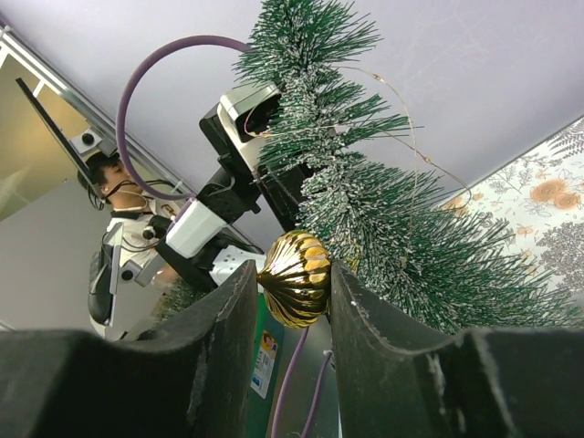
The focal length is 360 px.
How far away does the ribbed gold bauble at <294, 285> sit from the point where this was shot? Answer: about 13.4 centimeters
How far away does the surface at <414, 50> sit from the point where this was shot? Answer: about 62.9 centimeters
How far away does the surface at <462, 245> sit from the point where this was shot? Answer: about 19.5 centimeters
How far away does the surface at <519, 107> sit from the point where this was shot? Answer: about 65.7 centimeters
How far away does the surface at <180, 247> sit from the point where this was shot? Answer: about 57.4 centimeters
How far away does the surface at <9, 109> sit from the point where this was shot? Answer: about 271.3 centimeters
